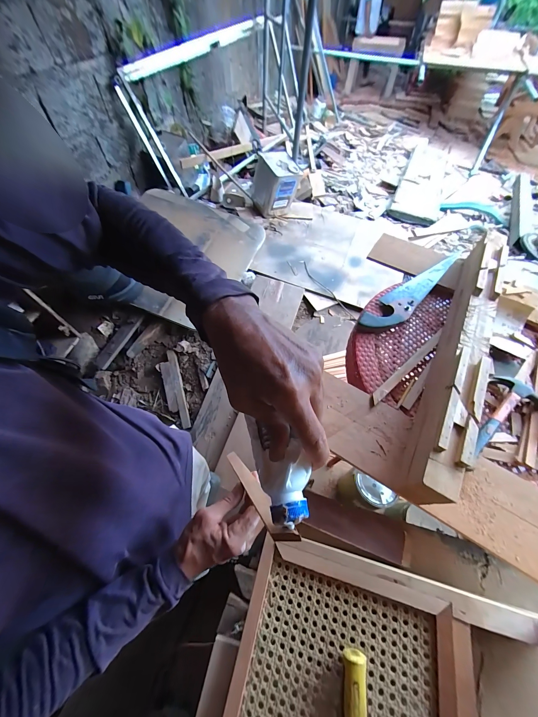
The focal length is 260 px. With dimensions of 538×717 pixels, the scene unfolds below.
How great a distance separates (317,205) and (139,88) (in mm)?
1466

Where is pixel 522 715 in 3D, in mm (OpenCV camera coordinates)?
(381, 537, 376)

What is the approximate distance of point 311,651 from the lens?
0.376 meters

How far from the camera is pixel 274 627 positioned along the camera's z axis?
0.398 m

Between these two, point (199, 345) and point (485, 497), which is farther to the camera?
point (199, 345)

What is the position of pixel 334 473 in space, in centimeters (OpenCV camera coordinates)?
(28.8, 51.0, 112.5)

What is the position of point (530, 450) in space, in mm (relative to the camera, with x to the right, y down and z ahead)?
(519, 183, 500)

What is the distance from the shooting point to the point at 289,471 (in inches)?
8.47

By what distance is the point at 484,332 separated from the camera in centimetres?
51.8

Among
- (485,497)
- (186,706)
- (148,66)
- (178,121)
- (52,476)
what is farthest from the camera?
(178,121)

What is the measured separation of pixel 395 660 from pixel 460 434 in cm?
33.2

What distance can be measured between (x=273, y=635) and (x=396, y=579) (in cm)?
21.0

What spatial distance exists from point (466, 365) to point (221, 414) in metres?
1.109

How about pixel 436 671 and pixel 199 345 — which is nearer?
pixel 436 671

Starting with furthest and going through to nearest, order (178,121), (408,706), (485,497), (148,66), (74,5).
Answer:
(178,121), (148,66), (74,5), (485,497), (408,706)

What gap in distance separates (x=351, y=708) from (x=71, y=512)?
0.426 m

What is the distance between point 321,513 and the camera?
487 mm

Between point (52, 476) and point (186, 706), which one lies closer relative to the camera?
point (52, 476)

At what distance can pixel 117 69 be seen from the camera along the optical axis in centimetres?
155.2

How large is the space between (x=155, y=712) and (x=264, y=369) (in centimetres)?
159.3

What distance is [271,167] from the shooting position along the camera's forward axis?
5.737 ft

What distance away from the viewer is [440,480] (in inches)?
14.37

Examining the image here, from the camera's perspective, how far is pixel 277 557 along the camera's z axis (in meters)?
0.443
